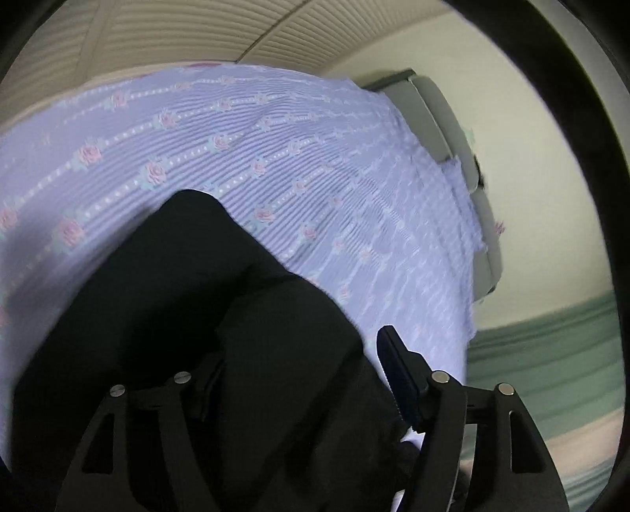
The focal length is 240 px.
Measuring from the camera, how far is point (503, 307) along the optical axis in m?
1.913

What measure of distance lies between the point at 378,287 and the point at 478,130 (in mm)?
1871

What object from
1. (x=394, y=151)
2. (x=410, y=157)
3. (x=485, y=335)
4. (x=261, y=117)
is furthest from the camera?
(x=485, y=335)

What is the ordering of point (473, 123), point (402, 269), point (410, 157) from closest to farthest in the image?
1. point (402, 269)
2. point (410, 157)
3. point (473, 123)

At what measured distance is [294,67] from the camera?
1.239 m

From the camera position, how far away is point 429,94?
46.54 inches

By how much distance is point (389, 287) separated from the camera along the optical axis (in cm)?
41.3

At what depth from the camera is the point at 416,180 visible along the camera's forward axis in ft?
3.152

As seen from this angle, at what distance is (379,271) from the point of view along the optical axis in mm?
394

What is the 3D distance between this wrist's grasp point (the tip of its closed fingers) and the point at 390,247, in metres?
0.371

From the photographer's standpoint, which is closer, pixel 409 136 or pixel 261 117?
pixel 261 117

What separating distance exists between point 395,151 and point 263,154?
0.733 metres

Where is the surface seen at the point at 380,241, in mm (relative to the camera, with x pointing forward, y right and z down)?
(426, 129, -50)

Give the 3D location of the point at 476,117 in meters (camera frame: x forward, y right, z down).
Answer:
(1.247, 1.275, -1.165)

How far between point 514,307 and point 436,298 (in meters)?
2.109

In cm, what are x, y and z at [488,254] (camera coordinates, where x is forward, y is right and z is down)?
(157.9, 145.9, -12.2)

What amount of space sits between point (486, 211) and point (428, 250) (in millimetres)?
1286

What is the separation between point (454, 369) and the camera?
800 mm

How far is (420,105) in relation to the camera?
3.966 ft

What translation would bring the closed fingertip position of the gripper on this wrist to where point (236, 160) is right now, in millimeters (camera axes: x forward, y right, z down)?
(77, -71, -140)

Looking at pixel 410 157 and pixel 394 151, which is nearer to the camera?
pixel 394 151

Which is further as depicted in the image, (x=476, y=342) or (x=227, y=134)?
(x=476, y=342)

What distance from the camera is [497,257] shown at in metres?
1.612

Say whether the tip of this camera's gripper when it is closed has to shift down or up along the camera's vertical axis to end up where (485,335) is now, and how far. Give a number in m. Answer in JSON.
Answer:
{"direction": "down", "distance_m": 0.686}

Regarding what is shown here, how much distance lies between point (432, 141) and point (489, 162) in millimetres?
633

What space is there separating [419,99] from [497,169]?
871mm

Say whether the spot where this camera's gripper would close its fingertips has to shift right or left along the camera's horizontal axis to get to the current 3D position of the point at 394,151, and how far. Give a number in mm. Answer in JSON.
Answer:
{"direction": "right", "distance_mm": 311}
